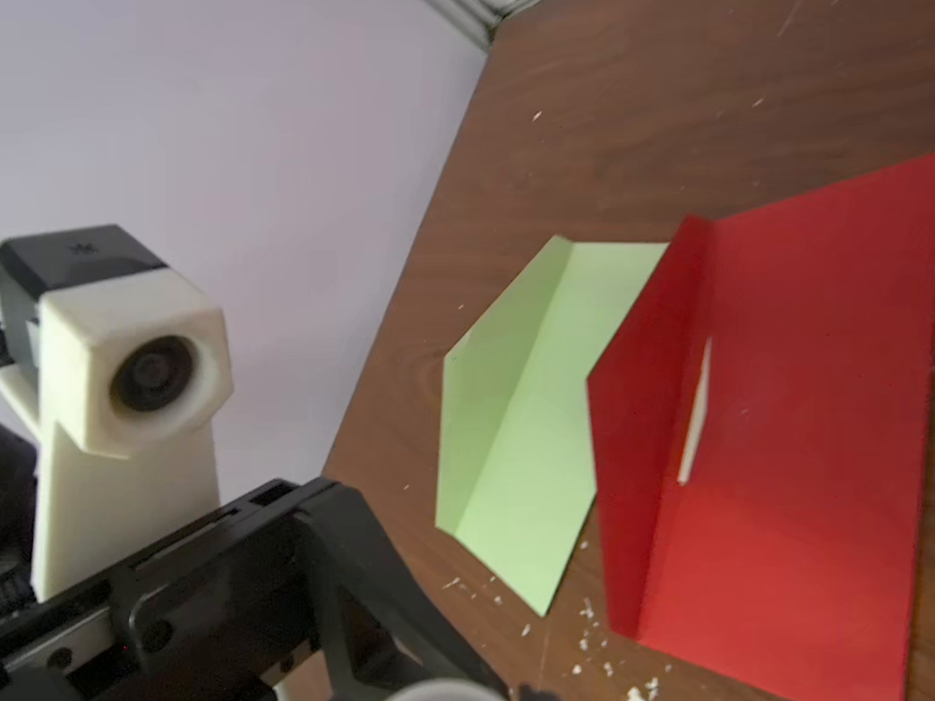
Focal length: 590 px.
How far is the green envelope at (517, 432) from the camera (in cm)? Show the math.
Physical span ≈ 24.9 cm
Endpoints: (481, 560), (573, 241)
Span in pixels = √((573 - 481)² + (560 - 241)²) = 332 px
Depth = focal length × physical span / span in pixels = 590 × 24.9 / 332 = 44.2 cm
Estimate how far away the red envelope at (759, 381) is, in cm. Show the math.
Physical span ≈ 24.3 cm
Endpoints: (733, 677), (776, 203)
Span in pixels = √((776 - 733)² + (677 - 203)²) = 476 px
Depth = focal length × physical span / span in pixels = 590 × 24.3 / 476 = 30.1 cm
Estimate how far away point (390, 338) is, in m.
0.703
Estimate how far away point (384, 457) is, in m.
0.622
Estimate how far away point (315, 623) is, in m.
0.181
